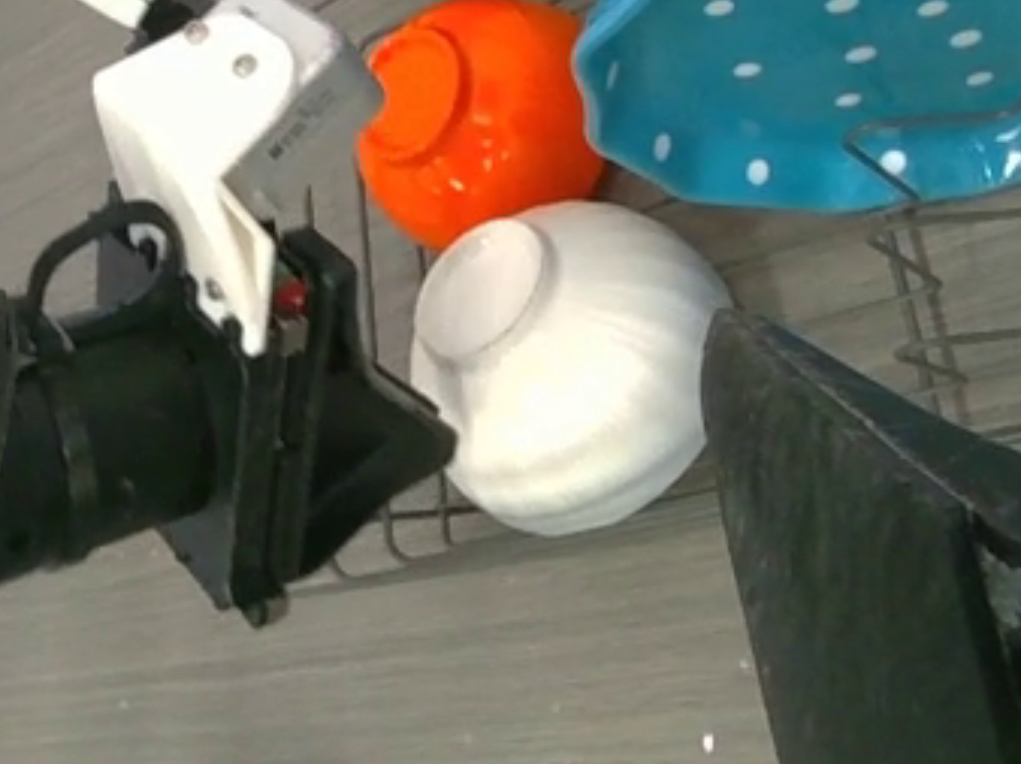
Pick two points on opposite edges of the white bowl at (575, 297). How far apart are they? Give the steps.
True span ≈ 10.7 cm
Opposite edges: (532, 529), (588, 204)
Span in pixels = √((588 - 532)² + (529 - 204)²) = 330 px
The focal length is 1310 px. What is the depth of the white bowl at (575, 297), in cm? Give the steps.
Distance from the camera = focal length × true span / span in pixels = 1310 × 10.7 / 330 = 42.5 cm
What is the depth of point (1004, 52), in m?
0.37
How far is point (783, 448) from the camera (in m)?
0.12
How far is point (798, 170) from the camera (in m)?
0.42
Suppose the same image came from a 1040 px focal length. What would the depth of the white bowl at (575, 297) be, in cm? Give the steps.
Distance from the camera = focal length × true span / span in pixels = 1040 × 10.7 / 330 = 33.7 cm
